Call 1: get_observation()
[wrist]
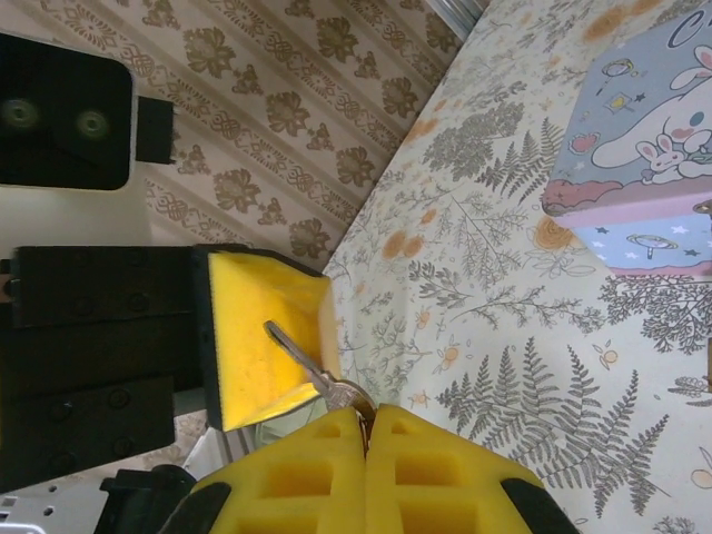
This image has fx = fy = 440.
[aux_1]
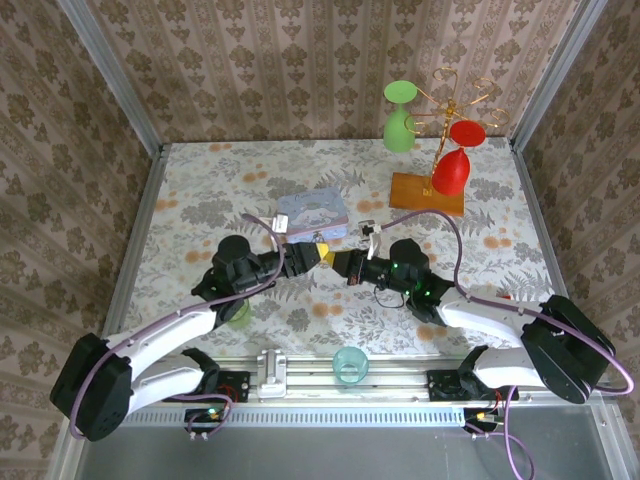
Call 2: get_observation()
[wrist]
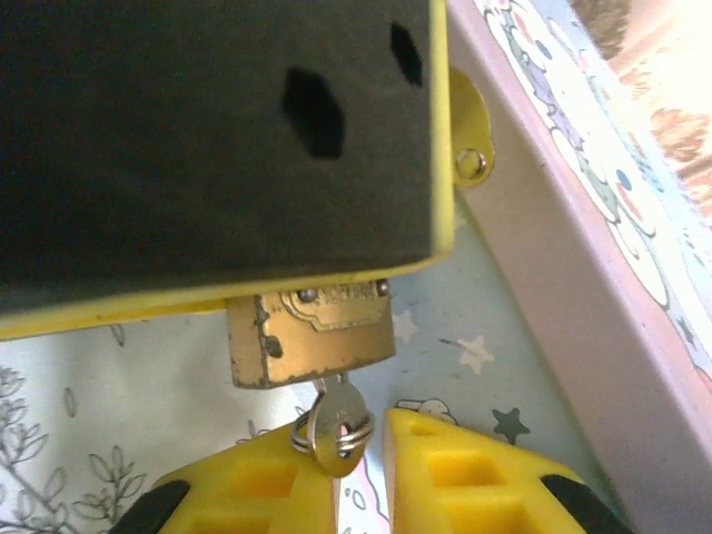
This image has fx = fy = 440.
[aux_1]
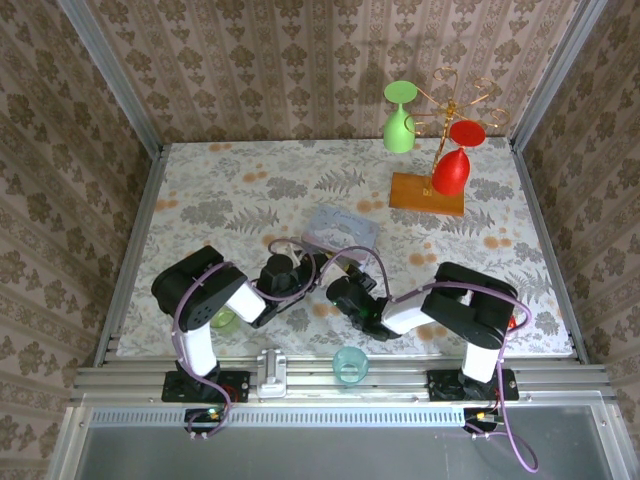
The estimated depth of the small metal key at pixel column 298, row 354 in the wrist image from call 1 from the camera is 10 centimeters.
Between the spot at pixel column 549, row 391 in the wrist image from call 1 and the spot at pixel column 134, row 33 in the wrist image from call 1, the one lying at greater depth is the spot at pixel column 134, row 33 in the wrist image from call 1.
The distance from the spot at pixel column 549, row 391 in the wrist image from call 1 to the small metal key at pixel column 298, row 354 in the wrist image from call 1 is 23 centimeters.
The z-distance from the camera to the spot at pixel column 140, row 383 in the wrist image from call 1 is 14 centimeters.
